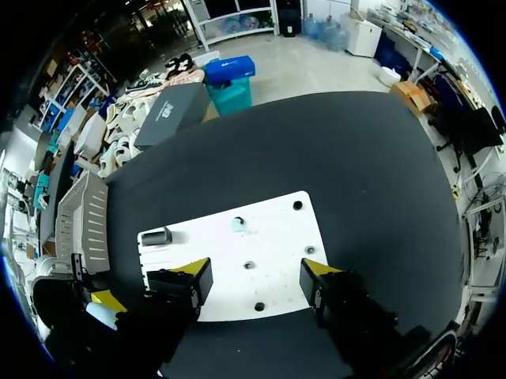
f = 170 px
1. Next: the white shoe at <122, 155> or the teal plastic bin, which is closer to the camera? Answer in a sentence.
Between the teal plastic bin and the white shoe at <122, 155>, the nearer to the camera turns out to be the white shoe.
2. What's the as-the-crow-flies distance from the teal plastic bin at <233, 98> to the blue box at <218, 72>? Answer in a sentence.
The vector from the teal plastic bin at <233, 98> to the blue box at <218, 72> has a length of 9 inches.
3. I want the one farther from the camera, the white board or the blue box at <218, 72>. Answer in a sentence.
Given the white board and the blue box at <218, 72>, the farther one from the lens is the blue box.
